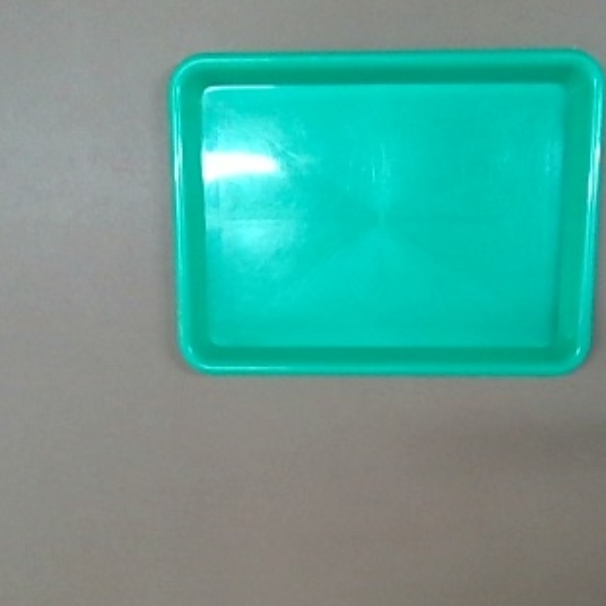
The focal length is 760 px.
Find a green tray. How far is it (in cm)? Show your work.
Position in the image: (387, 361)
Edge pixels: (173, 212), (599, 212)
Size in the image = 599 - 173 = 426 px
Physical size ≈ 33.9 cm
Distance from the camera = focal length * physical size / size in the image = 760 * 33.9 / 426 = 60.5 cm
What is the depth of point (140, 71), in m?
0.610
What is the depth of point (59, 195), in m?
0.632
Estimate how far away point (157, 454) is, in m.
0.676
